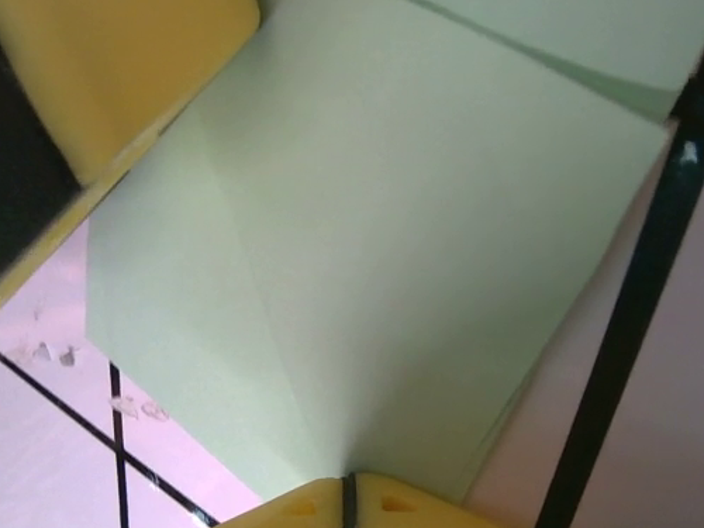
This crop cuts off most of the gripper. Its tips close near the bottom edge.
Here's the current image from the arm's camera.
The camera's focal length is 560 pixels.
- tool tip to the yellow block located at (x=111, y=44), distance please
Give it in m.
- 0.075 m
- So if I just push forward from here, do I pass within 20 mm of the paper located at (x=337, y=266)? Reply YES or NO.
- NO
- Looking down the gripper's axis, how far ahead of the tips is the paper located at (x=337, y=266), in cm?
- 1.0 cm
